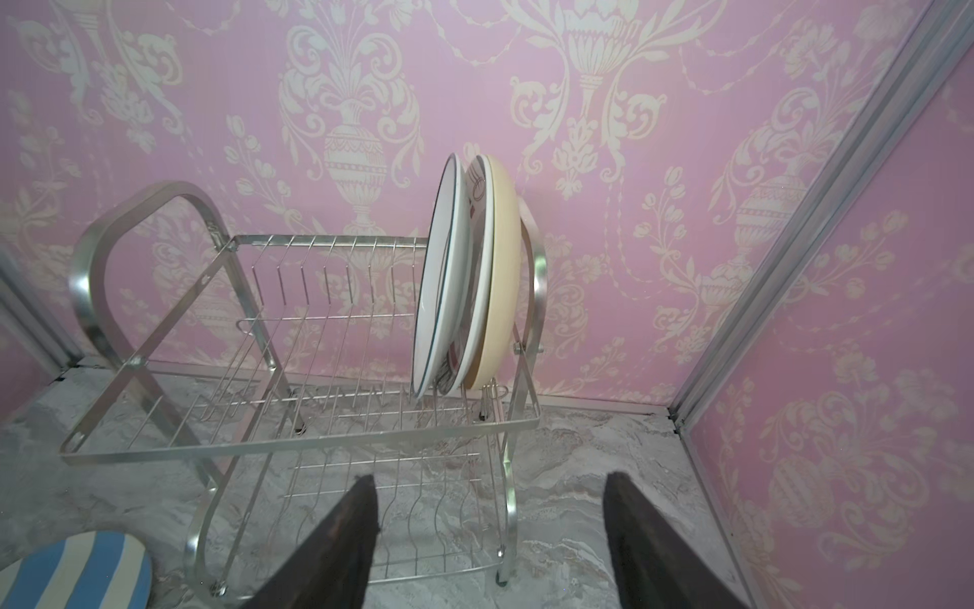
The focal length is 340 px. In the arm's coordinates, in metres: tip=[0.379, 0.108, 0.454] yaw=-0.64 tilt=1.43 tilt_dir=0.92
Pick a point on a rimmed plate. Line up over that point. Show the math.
Rimmed plate: pixel (444, 280)
Spot straight below the gripper: below the image
Error right in the image ≈ -0.024 m
Error up in the image ≈ 0.136 m
Image right, in the arm's axes = (cos(yaw), sin(yaw)) = (cos(-0.64), sin(-0.64)) = (0.802, -0.597)
Image up, in the arm's axes = (-sin(yaw), cos(yaw)) = (0.597, 0.802)
Move = error right · image right + error up · image up = -0.024 · (0.802, -0.597) + 0.136 · (0.597, 0.802) = (0.062, 0.123) m
Target = tip + move = (0.379, 0.108) + (0.062, 0.123) = (0.441, 0.231) m
Distance to move = √(0.062² + 0.123²) = 0.138 m
Lined up before moving (within 0.02 m)? 0.138 ≥ 0.02, so no
